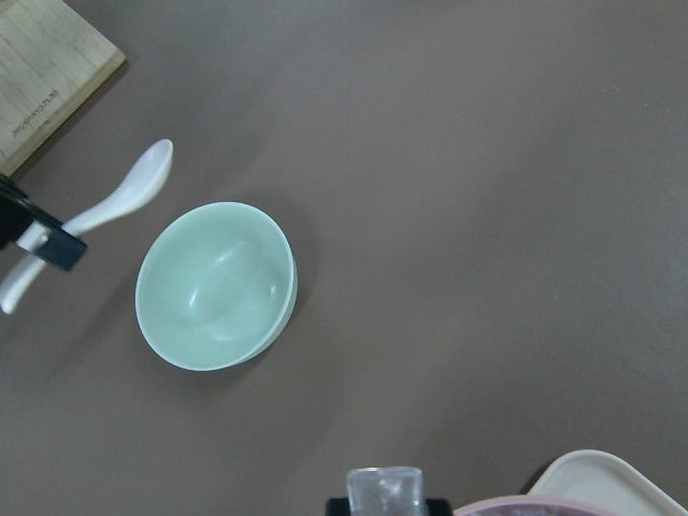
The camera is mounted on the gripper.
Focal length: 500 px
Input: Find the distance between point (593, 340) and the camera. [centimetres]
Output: It's about 35.2 cm away.
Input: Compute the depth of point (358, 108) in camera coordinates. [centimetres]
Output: Somewhere near 46.9 cm.
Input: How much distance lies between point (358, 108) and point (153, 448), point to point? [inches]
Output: My estimate is 13.8 in.
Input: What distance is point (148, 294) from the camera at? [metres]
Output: I'd say 0.406 m.
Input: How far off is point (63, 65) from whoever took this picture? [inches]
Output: That's 22.8 in.
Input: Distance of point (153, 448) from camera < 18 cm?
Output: no
